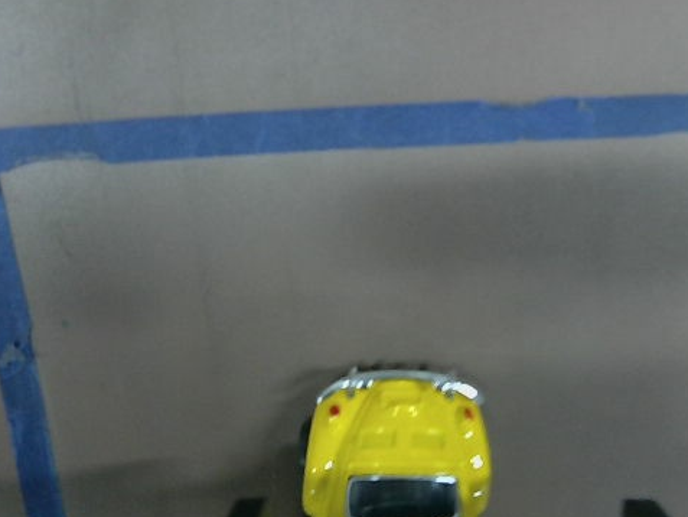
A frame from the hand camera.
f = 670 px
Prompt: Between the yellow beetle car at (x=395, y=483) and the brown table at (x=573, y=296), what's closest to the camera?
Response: the yellow beetle car

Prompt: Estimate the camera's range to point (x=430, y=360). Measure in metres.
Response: 0.189 m

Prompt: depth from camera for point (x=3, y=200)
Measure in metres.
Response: 0.179 m

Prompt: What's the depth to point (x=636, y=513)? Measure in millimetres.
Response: 135 mm

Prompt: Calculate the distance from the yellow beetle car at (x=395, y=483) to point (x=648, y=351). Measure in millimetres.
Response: 87 mm

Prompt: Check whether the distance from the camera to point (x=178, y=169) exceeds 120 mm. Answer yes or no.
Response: yes

